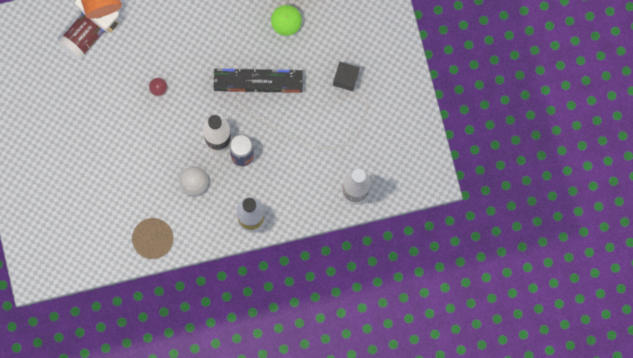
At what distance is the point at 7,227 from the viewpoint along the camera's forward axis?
169.31 inches

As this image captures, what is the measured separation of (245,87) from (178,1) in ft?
0.88

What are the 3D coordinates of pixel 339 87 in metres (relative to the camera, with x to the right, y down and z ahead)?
(0.053, -0.211, 4.364)

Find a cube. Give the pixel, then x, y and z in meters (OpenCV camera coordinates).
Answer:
(345,76), at (0.067, -0.235, 4.319)

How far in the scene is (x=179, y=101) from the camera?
4.35 meters

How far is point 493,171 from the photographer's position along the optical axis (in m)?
5.29

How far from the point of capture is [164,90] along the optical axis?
14.191ft

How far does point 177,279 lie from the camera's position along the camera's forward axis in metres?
5.23

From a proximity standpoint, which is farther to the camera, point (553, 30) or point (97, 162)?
point (553, 30)

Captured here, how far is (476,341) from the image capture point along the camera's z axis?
5.22 meters

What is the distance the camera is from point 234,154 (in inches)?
165.48

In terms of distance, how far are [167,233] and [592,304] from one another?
146.6 centimetres

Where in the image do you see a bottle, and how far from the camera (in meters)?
(216, 133), 4.166 meters

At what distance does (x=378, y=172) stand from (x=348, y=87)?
0.682 feet

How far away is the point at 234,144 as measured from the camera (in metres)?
4.20

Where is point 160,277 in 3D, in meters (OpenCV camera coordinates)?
(-0.431, 0.272, 5.231)

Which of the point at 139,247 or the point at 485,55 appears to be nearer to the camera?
the point at 139,247

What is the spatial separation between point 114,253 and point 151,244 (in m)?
0.09

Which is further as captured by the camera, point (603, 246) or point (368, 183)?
point (603, 246)
